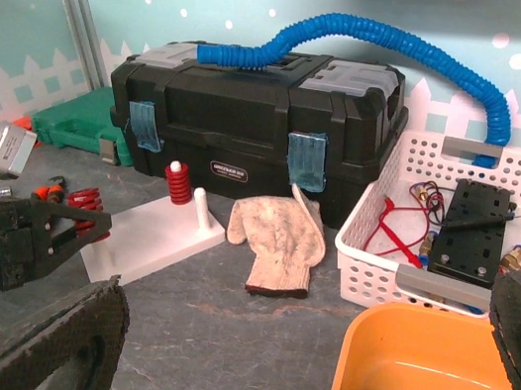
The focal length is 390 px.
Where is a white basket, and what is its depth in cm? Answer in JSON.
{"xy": [374, 279], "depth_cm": 36.5}
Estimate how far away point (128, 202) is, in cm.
55.8
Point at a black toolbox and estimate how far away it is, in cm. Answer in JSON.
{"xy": [315, 121], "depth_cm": 42.8}
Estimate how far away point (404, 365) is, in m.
0.337
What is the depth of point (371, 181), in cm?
43.7
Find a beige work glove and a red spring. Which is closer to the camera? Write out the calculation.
Beige work glove: pixel (282, 229), depth ≈ 44.2 cm
Red spring: pixel (179, 182), depth ≈ 51.2 cm
Compare the depths: 44.2 < 51.2
Closer to the camera: beige work glove
